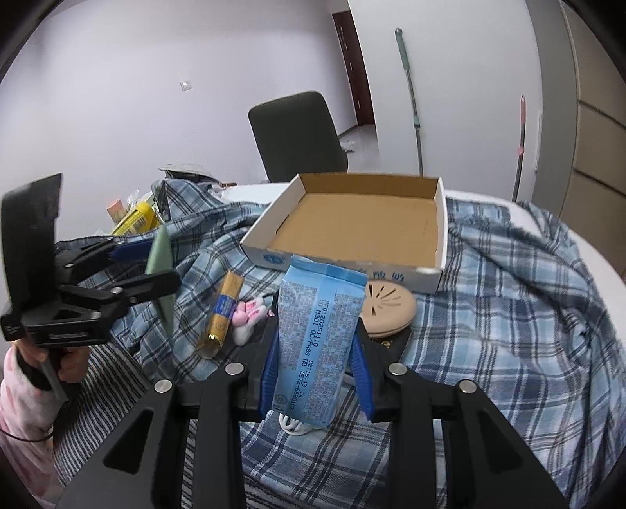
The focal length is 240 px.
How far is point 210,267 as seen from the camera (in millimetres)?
319

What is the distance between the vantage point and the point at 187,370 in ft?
0.71

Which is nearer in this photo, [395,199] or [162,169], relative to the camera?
[395,199]

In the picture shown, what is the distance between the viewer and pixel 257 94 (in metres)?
1.89

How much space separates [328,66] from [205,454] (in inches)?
152.21

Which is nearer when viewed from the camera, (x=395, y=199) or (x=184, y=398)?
(x=184, y=398)

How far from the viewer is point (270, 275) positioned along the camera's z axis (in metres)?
0.31

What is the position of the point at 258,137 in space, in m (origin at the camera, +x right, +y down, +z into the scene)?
(-0.248, -0.577, 0.994)

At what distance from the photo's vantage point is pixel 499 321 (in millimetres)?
178

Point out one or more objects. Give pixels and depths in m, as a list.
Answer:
- tan round disc (387, 309): 0.190 m
- blue tissue pack (317, 333): 0.100 m
- dark chair (297, 137): 0.979 m
- open cardboard box (440, 251): 0.229 m
- gold-and-blue tube (223, 309): 0.218 m

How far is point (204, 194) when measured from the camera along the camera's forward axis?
0.38m

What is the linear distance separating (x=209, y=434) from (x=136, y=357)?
0.965 ft

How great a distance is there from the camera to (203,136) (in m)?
1.59

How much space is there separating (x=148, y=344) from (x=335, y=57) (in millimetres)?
4110

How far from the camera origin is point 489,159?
3.035 ft

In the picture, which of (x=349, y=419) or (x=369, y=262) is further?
(x=369, y=262)

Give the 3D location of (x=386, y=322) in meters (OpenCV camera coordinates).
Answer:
(0.058, 0.047, 0.178)

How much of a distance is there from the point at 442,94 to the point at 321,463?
1.37 meters
